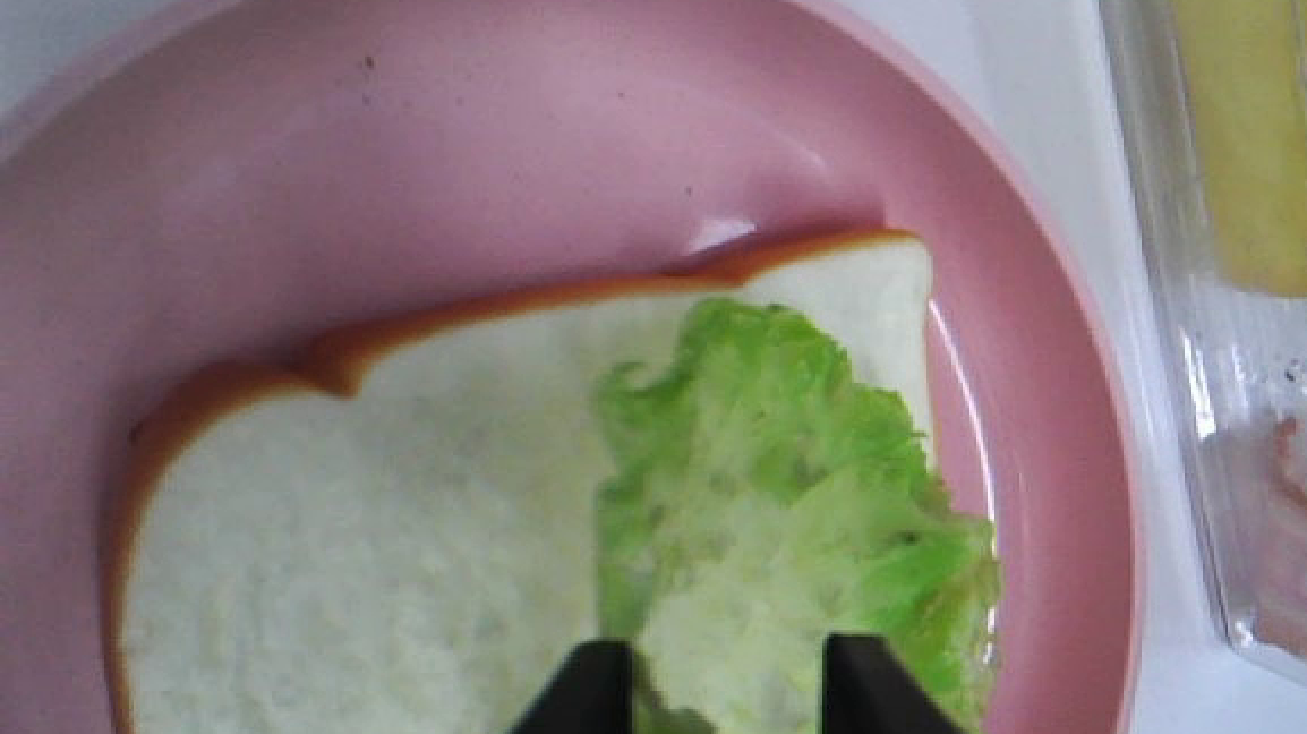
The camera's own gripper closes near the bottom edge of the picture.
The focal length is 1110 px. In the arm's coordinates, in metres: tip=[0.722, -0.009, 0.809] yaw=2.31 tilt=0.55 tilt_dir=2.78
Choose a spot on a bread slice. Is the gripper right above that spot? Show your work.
Bread slice: at (349, 585)
Going straight down, the gripper lands at: (552, 604)
Error right in the picture ≈ -0.027 m
Error up in the picture ≈ 0.006 m
Picture right, in the arm's axes = (cos(yaw), sin(yaw)) = (cos(2.31), sin(2.31)) = (-0.674, 0.739)
Picture up, in the arm's axes = (-sin(yaw), cos(yaw)) = (-0.739, -0.674)
Move = error right × picture right + error up × picture up = -0.027 × (-0.674, 0.739) + 0.006 × (-0.739, -0.674) = (0.014, -0.024) m
Goal = tip + move = (0.722, -0.009) + (0.014, -0.024) = (0.736, -0.033) m
Length of the move = √(0.014² + (-0.024)²) = 0.028 m
Lined up (within 0.02 m)? 0.028 ≥ 0.02, so no
